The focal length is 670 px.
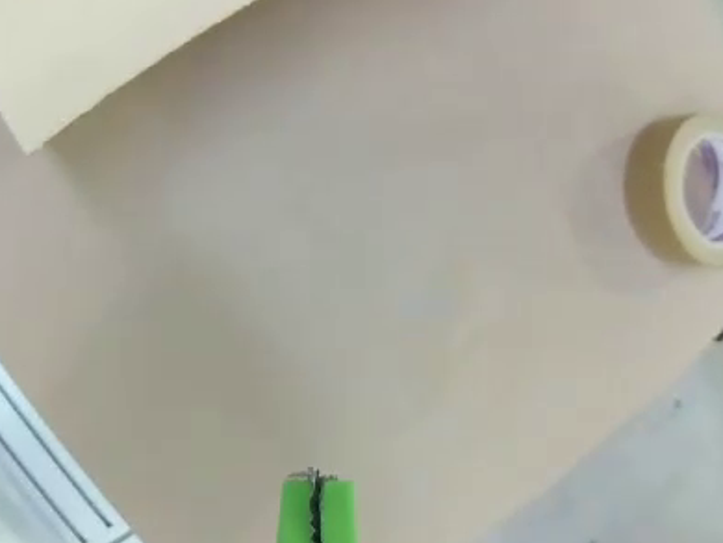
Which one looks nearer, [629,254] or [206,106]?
[206,106]

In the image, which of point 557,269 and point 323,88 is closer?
point 323,88

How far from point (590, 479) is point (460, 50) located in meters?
1.353

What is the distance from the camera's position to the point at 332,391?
1.411ft

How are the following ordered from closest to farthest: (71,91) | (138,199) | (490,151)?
(71,91) < (138,199) < (490,151)

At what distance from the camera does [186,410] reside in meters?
0.406

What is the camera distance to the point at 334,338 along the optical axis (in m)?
0.428

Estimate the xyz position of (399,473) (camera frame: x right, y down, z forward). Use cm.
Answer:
(2.8, 13.7, 44.5)

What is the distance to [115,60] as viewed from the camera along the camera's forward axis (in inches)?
9.88

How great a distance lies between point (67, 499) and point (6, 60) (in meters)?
0.426

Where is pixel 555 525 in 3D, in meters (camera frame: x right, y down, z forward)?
(0.483, 0.601, 1.510)

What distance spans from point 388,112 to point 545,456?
269 millimetres

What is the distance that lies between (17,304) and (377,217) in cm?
23.3

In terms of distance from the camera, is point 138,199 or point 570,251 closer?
point 138,199

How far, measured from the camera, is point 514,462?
18.37 inches

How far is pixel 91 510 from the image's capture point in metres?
0.540

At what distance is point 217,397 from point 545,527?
1329 mm

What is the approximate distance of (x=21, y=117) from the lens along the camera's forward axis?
0.798 ft

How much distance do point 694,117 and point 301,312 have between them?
1.006 feet

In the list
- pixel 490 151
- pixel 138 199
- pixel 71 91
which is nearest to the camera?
pixel 71 91

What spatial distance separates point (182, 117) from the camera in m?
0.396

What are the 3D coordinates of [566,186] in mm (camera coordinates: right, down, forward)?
(145, -62, 462)

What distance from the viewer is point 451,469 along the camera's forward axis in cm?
45.5
